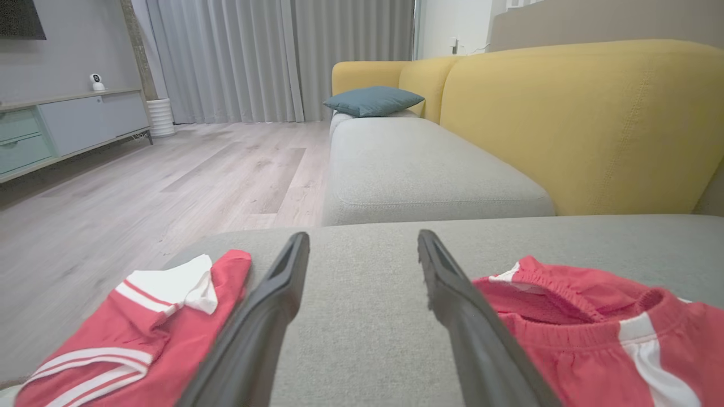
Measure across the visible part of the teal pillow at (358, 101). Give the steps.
Actual size ~ 66.3 cm
Edges: (323, 103), (423, 99)
Apparent size = sqrt((423 - 323)**2 + (103 - 99)**2) = 100 px
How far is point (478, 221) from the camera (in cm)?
47.3
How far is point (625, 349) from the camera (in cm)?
17.1
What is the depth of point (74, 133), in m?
1.76
